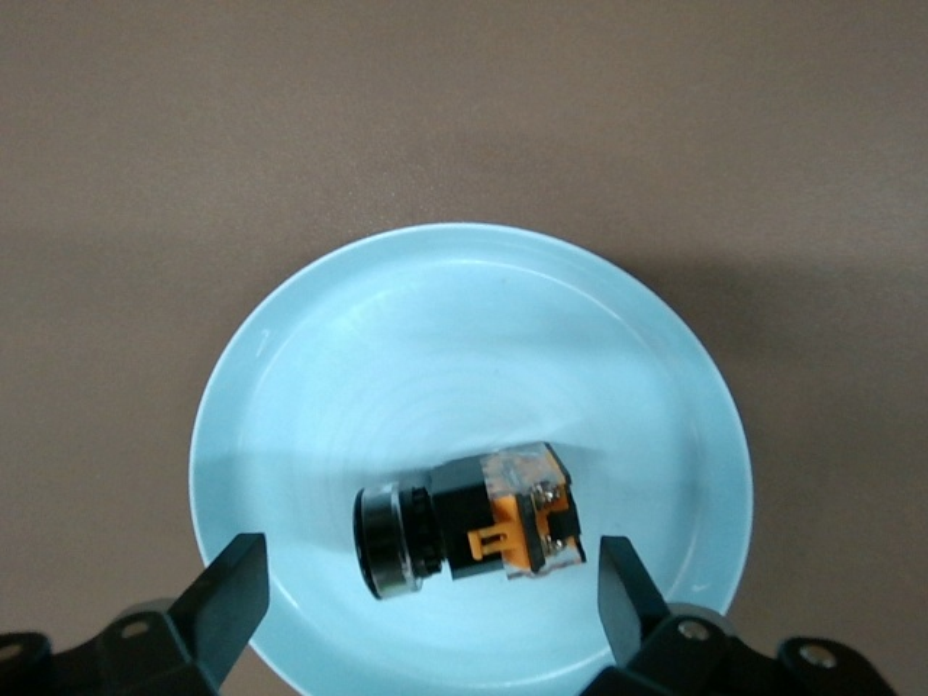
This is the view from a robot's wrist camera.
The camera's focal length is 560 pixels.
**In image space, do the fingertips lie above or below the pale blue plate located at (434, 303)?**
below

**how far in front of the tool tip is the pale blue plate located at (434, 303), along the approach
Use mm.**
29 millimeters

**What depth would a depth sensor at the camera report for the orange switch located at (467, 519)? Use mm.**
168 millimeters

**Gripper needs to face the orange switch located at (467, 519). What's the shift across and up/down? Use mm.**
right: 10 millimeters, up: 12 millimeters

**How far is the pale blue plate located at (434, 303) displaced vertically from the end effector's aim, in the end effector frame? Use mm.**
up: 77 millimeters

